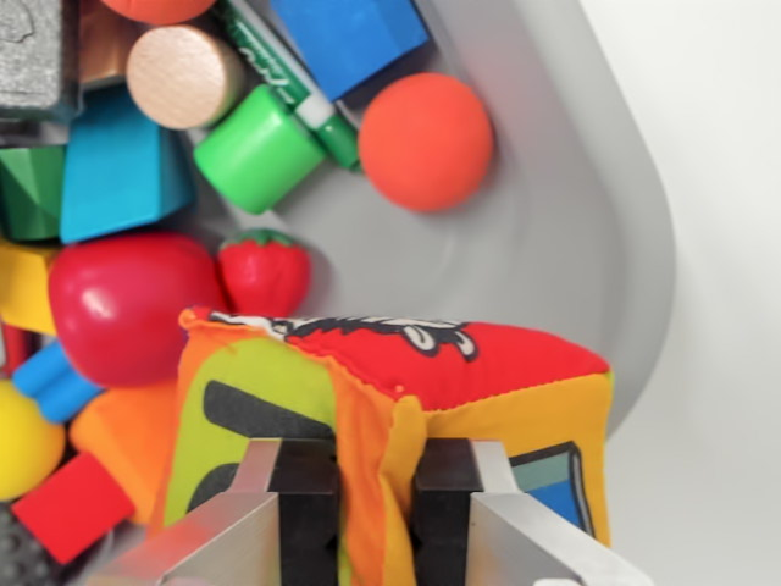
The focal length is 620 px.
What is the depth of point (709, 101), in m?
0.317
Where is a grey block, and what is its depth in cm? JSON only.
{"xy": [39, 29], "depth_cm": 24.2}
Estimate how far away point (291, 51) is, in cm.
29.4
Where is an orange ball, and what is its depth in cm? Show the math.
Pixel: (427, 134)
Opposite edges: (426, 73), (426, 210)
Apparent span = 210 - 73 = 137 px
True span ≈ 5.8 cm
Distance = focal length * true span / apparent span = 620 * 5.8 / 137 = 26.2 cm
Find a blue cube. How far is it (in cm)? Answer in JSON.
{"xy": [348, 39], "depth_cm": 25.6}
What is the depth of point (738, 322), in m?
0.355
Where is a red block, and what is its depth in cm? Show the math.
Pixel: (79, 503)
Opposite edges: (49, 478), (97, 539)
Apparent span = sqrt((97 - 49)^2 + (539 - 478)^2) = 78 px
True span ≈ 4.1 cm
Distance = focal length * true span / apparent span = 620 * 4.1 / 78 = 32.6 cm
